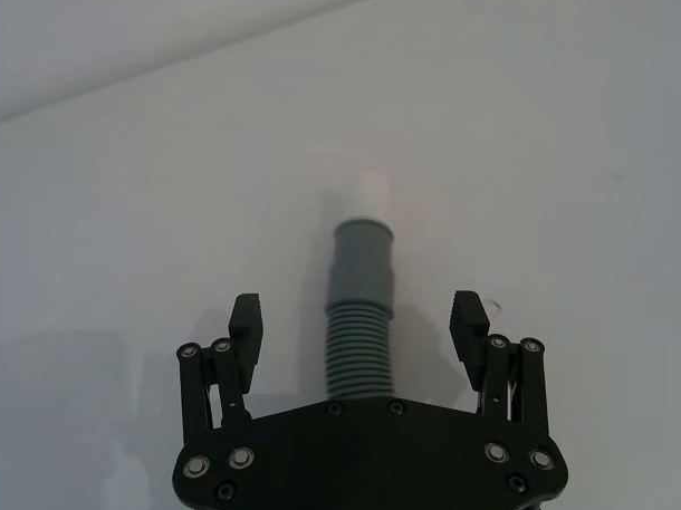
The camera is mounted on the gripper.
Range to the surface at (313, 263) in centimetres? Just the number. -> 20.5
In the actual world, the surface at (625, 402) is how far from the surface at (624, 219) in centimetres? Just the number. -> 8.3
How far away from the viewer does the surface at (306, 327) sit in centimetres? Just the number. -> 18.9
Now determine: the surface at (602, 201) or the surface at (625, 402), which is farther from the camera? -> surface at (602, 201)
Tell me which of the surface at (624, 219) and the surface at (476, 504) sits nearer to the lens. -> surface at (476, 504)
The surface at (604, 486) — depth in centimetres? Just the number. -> 14.4
